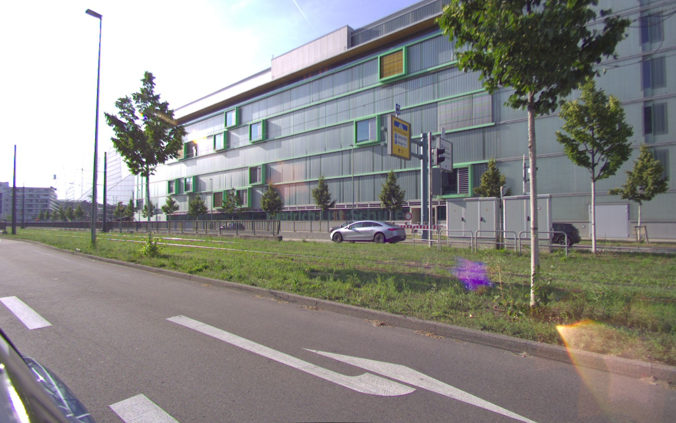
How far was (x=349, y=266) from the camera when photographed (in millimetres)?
10791

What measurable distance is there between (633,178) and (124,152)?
30321 millimetres

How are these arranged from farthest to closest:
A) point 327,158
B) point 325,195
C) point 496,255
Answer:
point 327,158
point 325,195
point 496,255

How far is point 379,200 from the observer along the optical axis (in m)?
43.8

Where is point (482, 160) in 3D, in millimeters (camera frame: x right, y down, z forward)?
(15327, -4975, 35885)

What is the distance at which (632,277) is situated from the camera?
27.0ft

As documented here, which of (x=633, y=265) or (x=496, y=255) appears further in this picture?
(x=496, y=255)

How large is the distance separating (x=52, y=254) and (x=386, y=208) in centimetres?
2815

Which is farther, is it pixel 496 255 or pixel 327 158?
pixel 327 158

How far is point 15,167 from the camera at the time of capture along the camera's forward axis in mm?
36941

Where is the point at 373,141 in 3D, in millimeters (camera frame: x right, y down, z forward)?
(5008, -8291, 43693)

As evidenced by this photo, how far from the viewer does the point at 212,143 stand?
6753cm

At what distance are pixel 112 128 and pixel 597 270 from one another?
15.7 m

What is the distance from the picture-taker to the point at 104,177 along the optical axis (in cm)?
4318

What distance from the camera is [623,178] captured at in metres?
28.7

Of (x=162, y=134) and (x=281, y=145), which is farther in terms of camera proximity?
(x=281, y=145)

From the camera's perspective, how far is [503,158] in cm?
3455

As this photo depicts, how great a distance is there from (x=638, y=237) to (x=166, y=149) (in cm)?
2961

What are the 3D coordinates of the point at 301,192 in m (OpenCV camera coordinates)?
(-4.59, -2.62, 52.54)

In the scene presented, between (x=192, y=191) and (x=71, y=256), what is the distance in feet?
201

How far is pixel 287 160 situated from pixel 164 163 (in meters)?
41.6

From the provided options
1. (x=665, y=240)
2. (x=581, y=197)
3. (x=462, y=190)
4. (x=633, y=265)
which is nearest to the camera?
(x=633, y=265)

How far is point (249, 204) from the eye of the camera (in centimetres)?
6017
